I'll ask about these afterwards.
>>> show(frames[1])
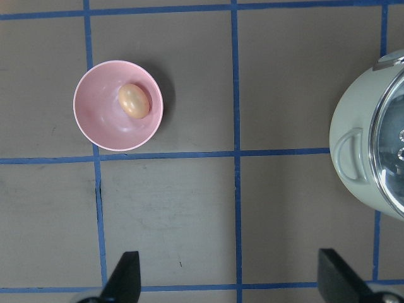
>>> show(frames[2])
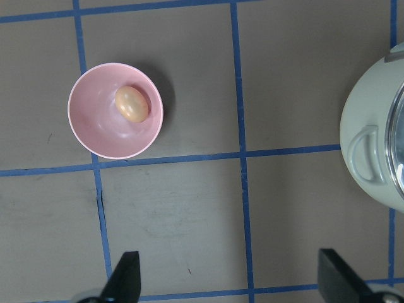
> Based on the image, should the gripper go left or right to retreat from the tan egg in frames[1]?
Right.
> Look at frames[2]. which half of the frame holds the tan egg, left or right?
Left.
